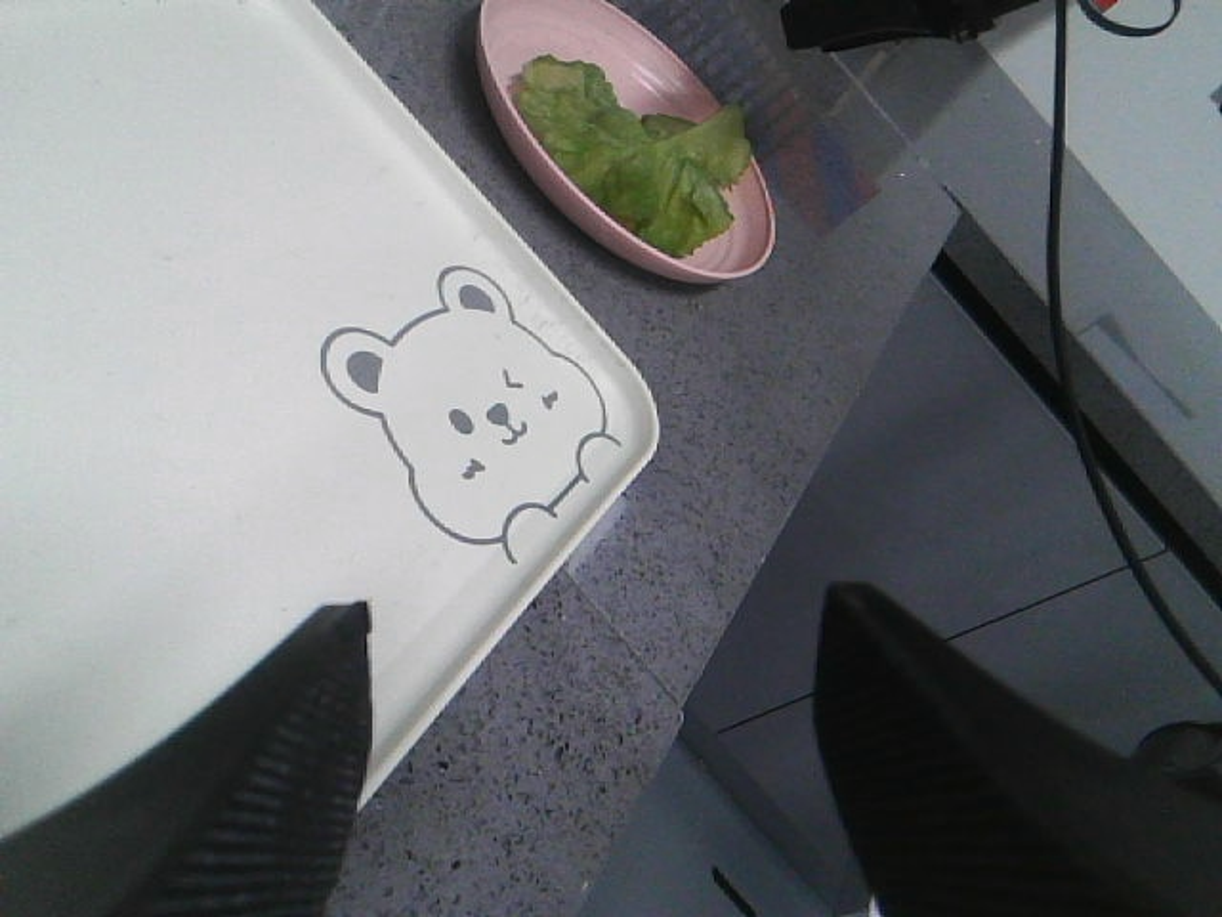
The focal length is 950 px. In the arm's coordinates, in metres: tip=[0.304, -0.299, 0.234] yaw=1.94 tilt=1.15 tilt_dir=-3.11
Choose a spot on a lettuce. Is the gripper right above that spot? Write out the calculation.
Lettuce: pixel (631, 155)
Going straight down, the gripper lands at: (168, 886)
Offset right in the image ≈ 0.130 m
Offset up in the image ≈ 0.350 m
Image right, in the arm's axes = (cos(yaw), sin(yaw)) = (cos(1.94), sin(1.94)) = (-0.361, 0.933)
Image up, in the arm's axes = (-sin(yaw), cos(yaw)) = (-0.933, -0.361)
Move = offset right · image right + offset up · image up = 0.130 · (-0.361, 0.933) + 0.350 · (-0.933, -0.361) = (-0.373, -0.005) m
New position = tip + move = (0.304, -0.299) + (-0.373, -0.005) = (-0.069, -0.304) m
Distance to move = √((-0.373)² + (-0.005)²) = 0.373 m
Lined up (within 0.02 m)? 0.373 ≥ 0.02, so no
